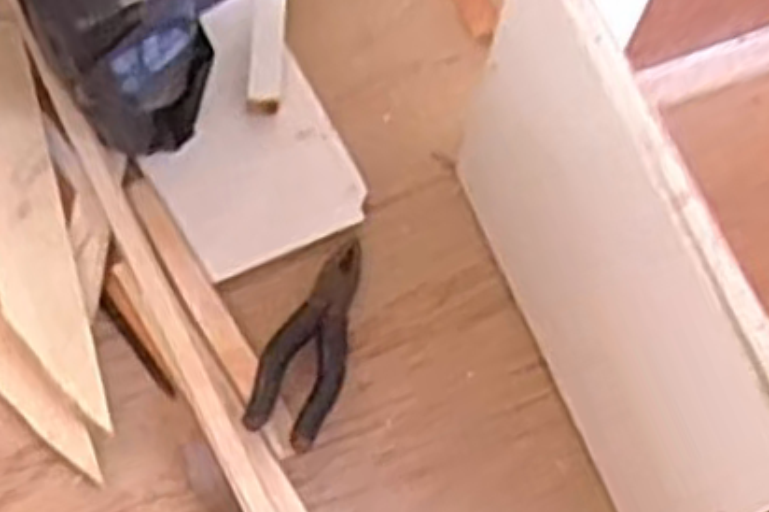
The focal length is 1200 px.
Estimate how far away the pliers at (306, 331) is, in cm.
73.2
